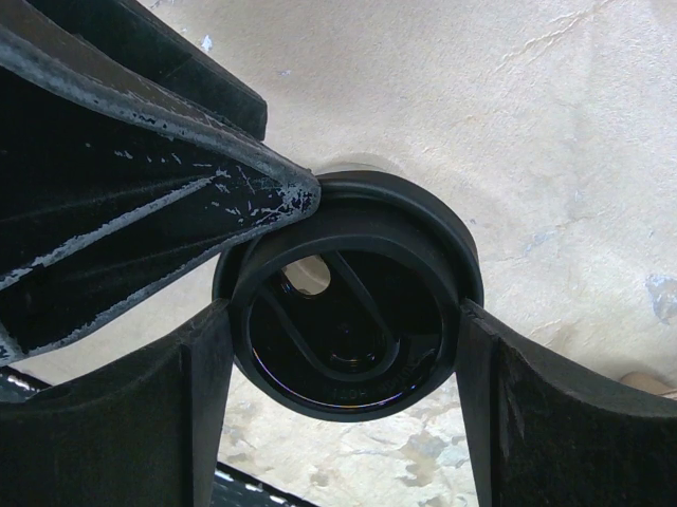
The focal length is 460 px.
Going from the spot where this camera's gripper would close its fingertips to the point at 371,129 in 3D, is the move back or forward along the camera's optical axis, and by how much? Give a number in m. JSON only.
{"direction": "forward", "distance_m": 0.071}

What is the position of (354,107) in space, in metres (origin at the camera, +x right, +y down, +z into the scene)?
(0.008, -0.069, 0.217)

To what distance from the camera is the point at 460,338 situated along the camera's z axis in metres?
0.135

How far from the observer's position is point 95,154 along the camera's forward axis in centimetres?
8.5

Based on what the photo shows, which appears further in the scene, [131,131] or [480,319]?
[480,319]

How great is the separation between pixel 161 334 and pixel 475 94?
215 mm

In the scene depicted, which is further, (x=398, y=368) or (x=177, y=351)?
(x=398, y=368)

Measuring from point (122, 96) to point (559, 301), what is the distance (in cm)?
23.9

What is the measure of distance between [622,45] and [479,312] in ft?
0.510

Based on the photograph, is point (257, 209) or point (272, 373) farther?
point (272, 373)

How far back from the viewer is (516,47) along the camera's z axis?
0.203 metres

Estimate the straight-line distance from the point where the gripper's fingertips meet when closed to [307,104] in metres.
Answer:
0.112

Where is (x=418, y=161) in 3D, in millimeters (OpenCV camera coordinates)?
(39, -45, 224)

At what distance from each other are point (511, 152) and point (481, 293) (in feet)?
0.346

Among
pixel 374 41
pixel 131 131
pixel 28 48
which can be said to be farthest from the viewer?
pixel 374 41

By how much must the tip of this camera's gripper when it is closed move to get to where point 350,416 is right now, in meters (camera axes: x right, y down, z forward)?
(0.002, 0.036, 0.000)

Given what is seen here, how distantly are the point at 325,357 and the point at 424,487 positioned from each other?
0.705 feet

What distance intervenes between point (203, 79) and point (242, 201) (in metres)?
0.043

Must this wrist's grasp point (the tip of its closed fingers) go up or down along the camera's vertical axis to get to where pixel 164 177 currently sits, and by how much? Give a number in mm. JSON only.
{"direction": "up", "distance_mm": 33}

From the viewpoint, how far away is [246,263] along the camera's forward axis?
0.435 feet

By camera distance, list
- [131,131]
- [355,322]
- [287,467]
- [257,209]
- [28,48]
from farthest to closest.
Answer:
[287,467] → [355,322] → [257,209] → [131,131] → [28,48]

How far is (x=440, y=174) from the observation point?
0.226 m

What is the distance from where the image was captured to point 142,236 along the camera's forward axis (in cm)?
10.4

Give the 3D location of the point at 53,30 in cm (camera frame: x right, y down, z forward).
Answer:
(-4.3, -3.4, 7.0)

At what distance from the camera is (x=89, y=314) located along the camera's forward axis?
10.1 centimetres

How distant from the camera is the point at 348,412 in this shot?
0.150 m

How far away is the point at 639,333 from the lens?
253 mm
